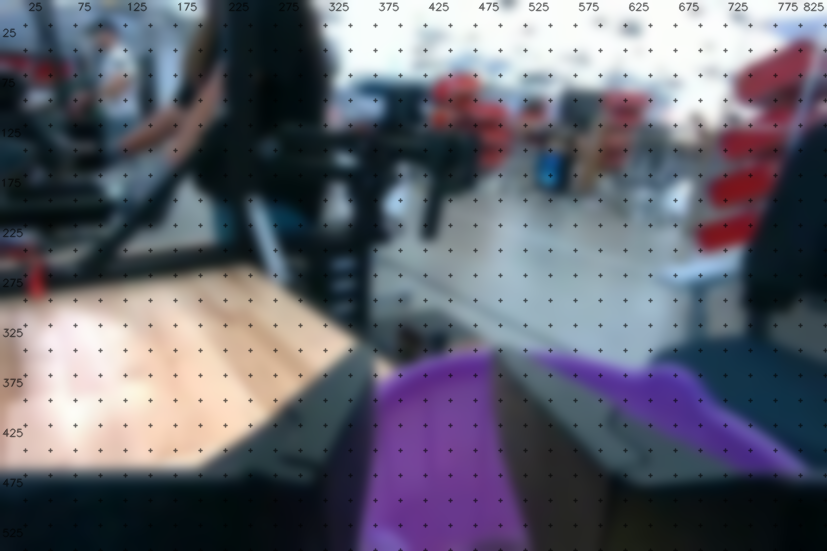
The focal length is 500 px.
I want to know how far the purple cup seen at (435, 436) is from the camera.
About 9.6 in
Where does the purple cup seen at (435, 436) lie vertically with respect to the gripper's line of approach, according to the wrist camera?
Down by 3.9 in
